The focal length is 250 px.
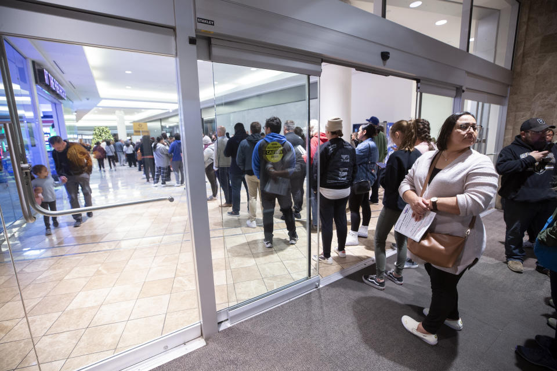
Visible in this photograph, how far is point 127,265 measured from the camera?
3.11m

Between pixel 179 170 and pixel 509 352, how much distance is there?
723cm

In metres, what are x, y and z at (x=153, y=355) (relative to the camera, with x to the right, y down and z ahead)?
(-0.89, 1.21, 1.76)

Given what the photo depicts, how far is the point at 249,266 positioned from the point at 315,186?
1.17 metres

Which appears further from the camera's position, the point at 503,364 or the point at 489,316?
the point at 489,316

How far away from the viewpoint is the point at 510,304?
7.16ft

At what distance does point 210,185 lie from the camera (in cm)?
570

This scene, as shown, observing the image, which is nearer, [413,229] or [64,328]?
[413,229]

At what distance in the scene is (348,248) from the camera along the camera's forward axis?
3.33 meters

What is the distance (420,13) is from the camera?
346cm

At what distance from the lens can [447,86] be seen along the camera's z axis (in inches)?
139

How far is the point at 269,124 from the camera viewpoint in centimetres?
239

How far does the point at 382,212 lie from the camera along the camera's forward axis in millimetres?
2377

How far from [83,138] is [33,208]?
252cm

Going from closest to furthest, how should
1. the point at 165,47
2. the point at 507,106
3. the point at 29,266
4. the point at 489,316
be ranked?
the point at 165,47
the point at 489,316
the point at 29,266
the point at 507,106

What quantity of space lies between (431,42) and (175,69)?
124 inches

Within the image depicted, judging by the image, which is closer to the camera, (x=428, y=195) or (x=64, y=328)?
(x=428, y=195)

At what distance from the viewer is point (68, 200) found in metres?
3.36

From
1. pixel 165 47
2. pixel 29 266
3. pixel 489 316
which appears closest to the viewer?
pixel 165 47

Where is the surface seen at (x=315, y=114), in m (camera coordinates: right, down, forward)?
(0.36, -0.68, 2.37)

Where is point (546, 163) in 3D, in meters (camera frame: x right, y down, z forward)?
(2.72, -0.23, 2.52)

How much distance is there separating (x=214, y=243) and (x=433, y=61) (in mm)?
3808

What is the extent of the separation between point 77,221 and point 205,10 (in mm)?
4662
